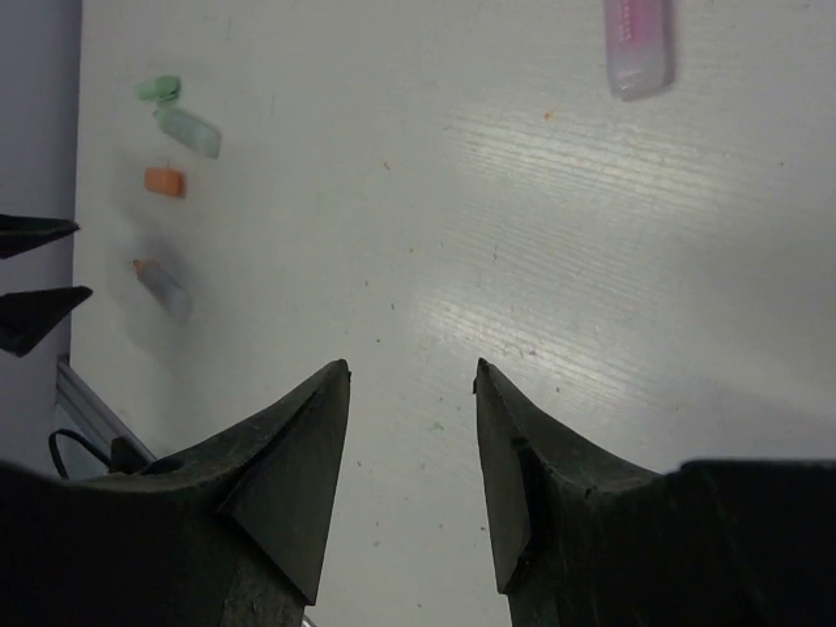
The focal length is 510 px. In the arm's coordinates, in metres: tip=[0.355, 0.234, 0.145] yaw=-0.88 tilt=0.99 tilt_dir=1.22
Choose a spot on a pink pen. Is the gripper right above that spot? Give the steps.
Pink pen: pixel (636, 46)
Spot straight below the gripper: (586, 333)
Gap right in the picture ~ 0.025 m
Gap up in the picture ~ 0.127 m
Picture right, in the arm's axes = (cos(yaw), sin(yaw)) = (cos(-0.88), sin(-0.88)) = (0.637, -0.771)
Picture up, in the arm's axes = (-sin(yaw), cos(yaw)) = (0.771, 0.637)
Move = gap right * picture right + gap up * picture up = 0.025 * (0.637, -0.771) + 0.127 * (0.771, 0.637) = (0.114, 0.062) m
Target = tip + move = (0.355, 0.234) + (0.114, 0.062) = (0.469, 0.296) m
Length of the move = sqrt(0.114**2 + 0.062**2) = 0.130 m
Lined up (within 0.02 m)? 0.130 >= 0.02, so no
